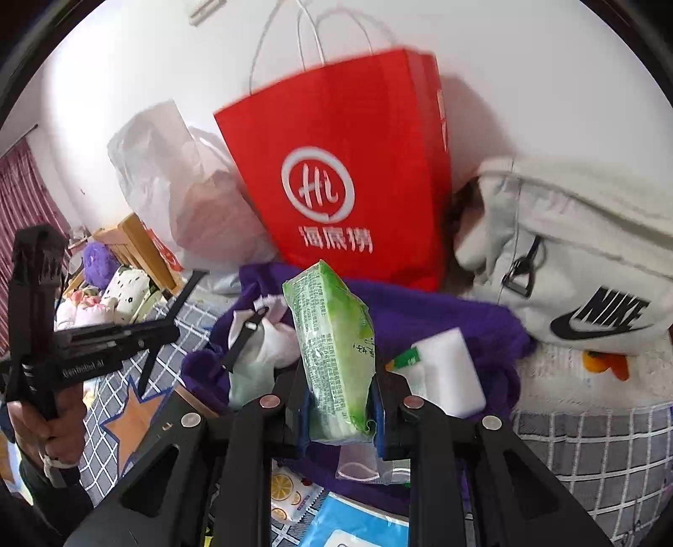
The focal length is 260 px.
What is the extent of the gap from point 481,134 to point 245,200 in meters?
0.367

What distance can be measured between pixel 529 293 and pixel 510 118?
0.199 m

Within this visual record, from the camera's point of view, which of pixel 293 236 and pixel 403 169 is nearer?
pixel 403 169

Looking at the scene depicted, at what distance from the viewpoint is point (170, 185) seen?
26.0cm

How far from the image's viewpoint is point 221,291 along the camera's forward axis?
391 mm

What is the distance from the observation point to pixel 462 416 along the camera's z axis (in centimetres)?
17.4

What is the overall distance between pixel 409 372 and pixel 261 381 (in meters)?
0.147

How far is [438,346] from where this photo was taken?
219mm

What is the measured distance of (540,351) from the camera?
0.708 ft

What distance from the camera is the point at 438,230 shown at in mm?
242

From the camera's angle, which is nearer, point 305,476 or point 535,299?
point 305,476

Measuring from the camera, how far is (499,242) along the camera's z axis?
0.712ft

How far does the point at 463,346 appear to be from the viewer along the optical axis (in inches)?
8.26

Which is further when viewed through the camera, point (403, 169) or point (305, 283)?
point (403, 169)

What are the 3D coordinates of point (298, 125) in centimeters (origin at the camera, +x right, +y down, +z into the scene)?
(-4.0, -14.9, 20.5)

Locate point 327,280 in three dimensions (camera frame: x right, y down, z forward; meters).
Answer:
(-0.006, -0.002, 0.112)

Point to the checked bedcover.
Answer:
(589,442)

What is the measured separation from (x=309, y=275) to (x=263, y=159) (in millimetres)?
203
